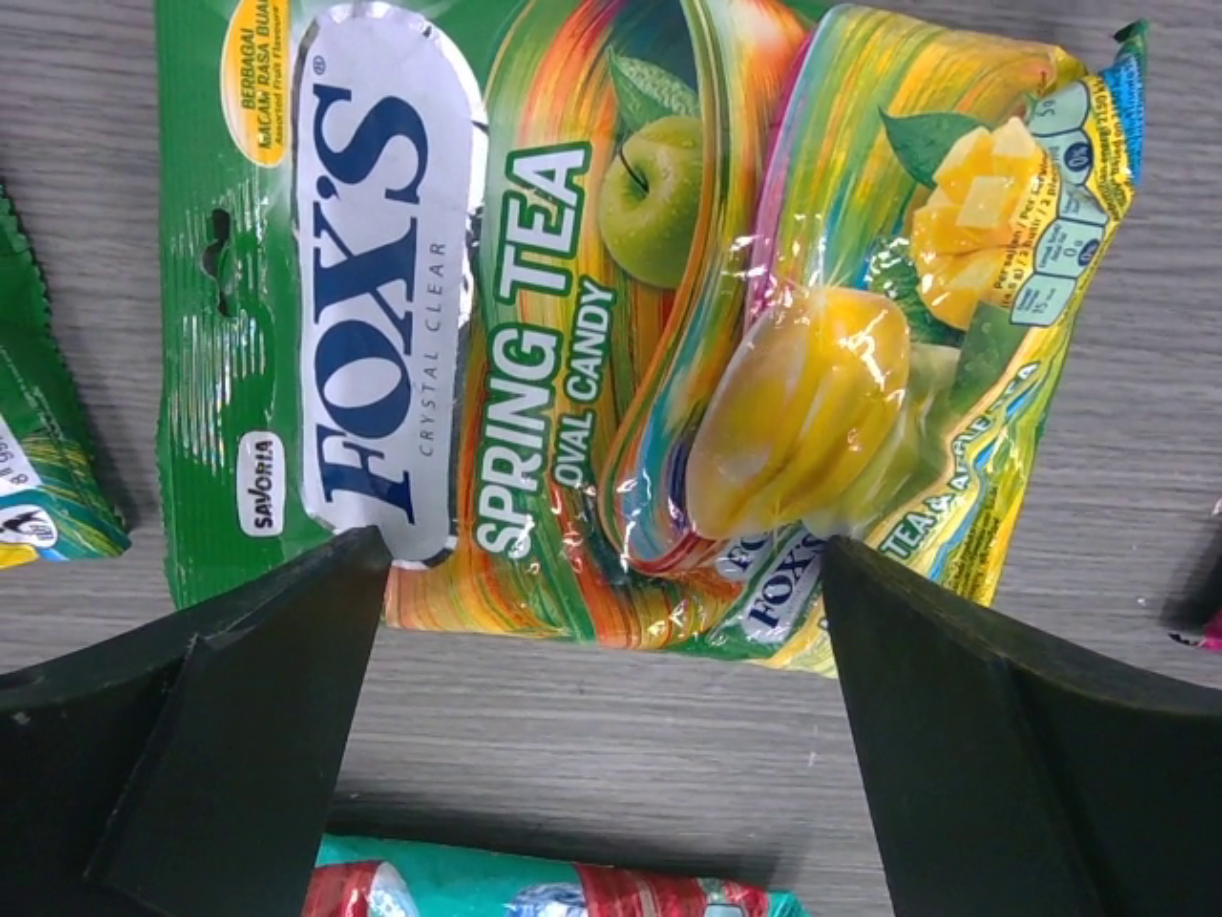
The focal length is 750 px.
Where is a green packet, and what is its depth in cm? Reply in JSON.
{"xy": [613, 300], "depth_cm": 11.8}
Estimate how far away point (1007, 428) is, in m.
0.125
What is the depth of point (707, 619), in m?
0.137
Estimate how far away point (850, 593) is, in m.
0.128
